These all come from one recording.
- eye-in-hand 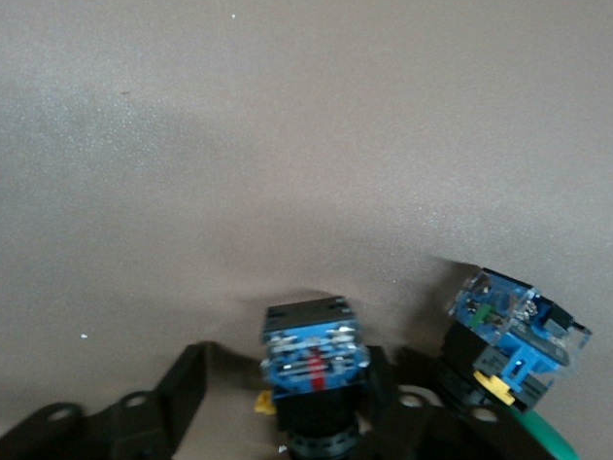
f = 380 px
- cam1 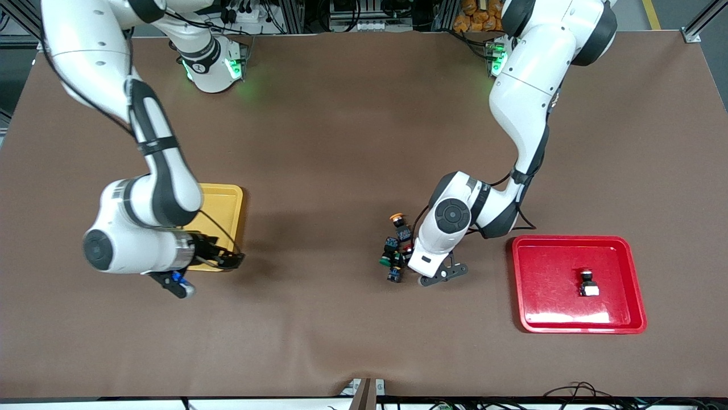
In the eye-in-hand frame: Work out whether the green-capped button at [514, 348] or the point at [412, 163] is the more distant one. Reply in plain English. The point at [412, 163] is farther.
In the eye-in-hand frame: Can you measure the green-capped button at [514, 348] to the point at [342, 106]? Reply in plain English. roughly 105 mm
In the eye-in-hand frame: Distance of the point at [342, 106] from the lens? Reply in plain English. It's about 146 mm away.
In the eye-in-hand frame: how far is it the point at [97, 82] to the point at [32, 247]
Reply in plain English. 68 mm
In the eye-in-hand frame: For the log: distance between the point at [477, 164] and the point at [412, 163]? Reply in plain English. Looks like 27 mm.
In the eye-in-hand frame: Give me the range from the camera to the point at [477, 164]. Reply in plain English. The camera is 152 mm from the point at [477, 164].
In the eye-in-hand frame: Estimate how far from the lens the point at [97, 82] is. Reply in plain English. Looks like 140 mm.
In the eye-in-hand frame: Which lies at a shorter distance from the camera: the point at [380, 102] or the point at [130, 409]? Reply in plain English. The point at [130, 409], I think.
